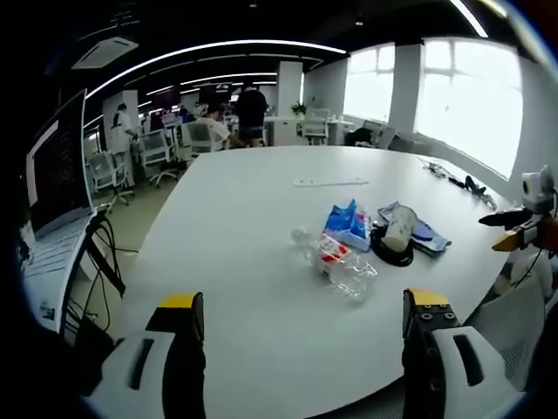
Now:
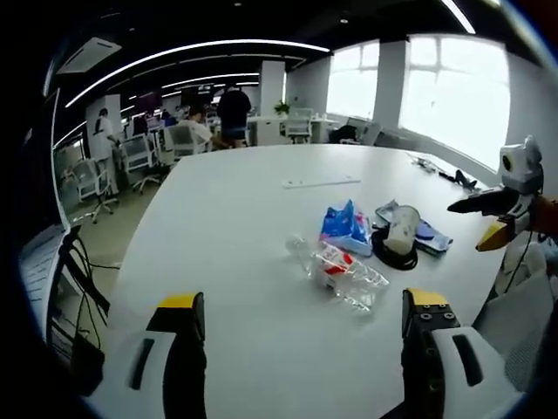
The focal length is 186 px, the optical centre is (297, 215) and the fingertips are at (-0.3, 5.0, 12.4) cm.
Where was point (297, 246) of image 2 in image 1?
[299, 236]
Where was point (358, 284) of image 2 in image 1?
[350, 272]
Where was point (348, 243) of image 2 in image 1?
[347, 238]
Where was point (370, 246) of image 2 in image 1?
[369, 242]
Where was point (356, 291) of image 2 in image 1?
[349, 280]
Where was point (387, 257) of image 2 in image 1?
[383, 253]
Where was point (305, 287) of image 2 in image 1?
[305, 274]
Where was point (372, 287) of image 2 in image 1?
[363, 276]
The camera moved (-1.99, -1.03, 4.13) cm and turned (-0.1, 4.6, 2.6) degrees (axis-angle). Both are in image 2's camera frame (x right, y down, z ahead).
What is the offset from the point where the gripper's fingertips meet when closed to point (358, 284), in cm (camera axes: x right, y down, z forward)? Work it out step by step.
Match in image 1: (350, 272)
Lens distortion: too large to triangulate
Depth ≈ 23.1 cm
Right of the camera ≈ 8.3 cm
Down from the camera ≈ 9.3 cm
Offset = (right, down, depth) - fingertips = (8.3, 9.3, 23.1) - (-0.3, 5.0, 12.4) = (8.6, 4.3, 10.7) cm
Would closing now pinch that exact spot? no
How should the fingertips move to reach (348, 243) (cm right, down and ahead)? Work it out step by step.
Match in image 1: (347, 238)
Lens distortion: small
Corrected for the turn = (347, 238) rotated by (0.1, -4.6, -2.6) degrees = (332, 235)
Disparity in x = 332 - 348 = -16 px
Pixels from centre = 332 - 297 = 35 px
Depth = (focal length × move right - pixels from centre × move ahead) / disparity = (186 × (-1.99) - 35 × 4.13) / (-16) = (-370.14 - 144.55) / (-16) = -514.69 / (-16) = 32.2 cm
Right of the camera ≈ 9.1 cm
Down from the camera ≈ 5.1 cm
Offset = (right, down, depth) - fingertips = (9.1, 5.1, 32.2) - (-0.3, 5.0, 12.4) = (9.4, 0.1, 19.8) cm
Would closing now pinch that exact spot? no
